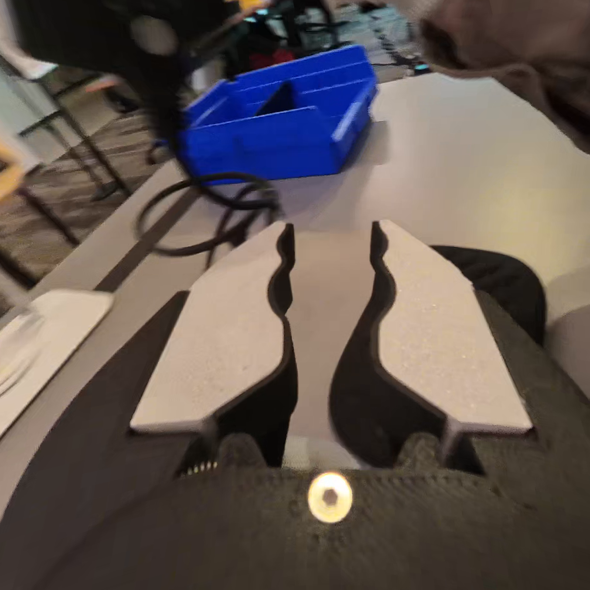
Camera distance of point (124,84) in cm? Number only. 16.3
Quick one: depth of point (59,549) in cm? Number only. 5.6
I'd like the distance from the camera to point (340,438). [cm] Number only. 24.0
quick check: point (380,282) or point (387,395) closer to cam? point (387,395)
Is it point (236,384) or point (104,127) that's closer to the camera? point (236,384)
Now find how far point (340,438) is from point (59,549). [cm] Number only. 20.3
